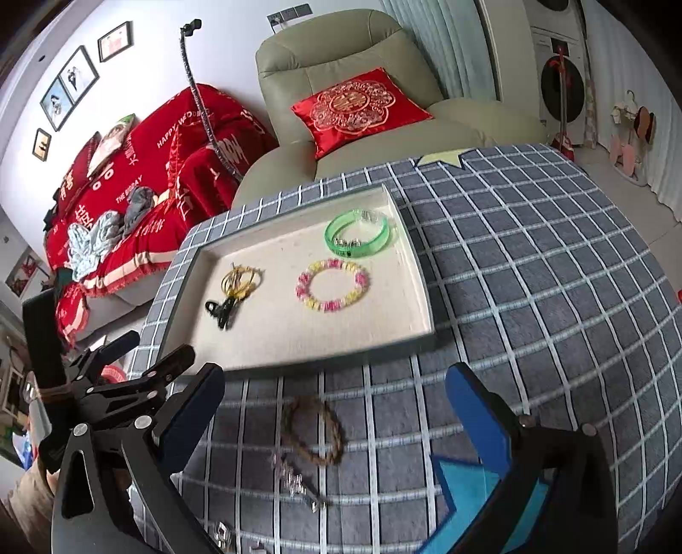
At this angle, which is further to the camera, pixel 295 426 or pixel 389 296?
pixel 389 296

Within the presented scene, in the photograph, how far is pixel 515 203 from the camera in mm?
256

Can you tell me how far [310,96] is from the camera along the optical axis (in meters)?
0.884

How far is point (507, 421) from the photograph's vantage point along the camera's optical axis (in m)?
0.061

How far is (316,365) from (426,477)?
120mm

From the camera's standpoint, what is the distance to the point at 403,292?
0.237m

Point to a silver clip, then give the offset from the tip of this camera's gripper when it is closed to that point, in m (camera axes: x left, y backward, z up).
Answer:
(296,481), offset (0.030, -0.033, -0.111)

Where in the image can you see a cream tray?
[299, 354]

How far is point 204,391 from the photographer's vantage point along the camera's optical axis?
0.086 m

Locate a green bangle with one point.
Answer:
(358,232)

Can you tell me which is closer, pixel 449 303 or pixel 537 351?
pixel 537 351

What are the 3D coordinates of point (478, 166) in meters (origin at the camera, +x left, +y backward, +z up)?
(-0.220, -0.322, 0.190)

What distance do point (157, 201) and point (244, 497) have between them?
1.590 metres

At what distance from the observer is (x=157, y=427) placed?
0.060 m

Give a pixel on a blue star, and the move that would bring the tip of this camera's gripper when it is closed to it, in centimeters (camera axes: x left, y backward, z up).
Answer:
(473, 491), offset (-9.3, 1.0, -9.9)

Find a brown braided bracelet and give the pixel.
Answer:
[313, 428]

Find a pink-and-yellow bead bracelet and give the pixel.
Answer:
[333,285]

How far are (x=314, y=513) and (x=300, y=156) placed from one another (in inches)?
35.23

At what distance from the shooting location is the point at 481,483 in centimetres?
12.0

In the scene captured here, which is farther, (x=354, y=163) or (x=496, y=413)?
(x=354, y=163)

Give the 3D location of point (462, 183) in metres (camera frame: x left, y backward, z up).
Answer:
(-0.176, -0.308, 0.148)

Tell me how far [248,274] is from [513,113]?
0.859 meters

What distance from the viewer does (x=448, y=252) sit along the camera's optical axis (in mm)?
247
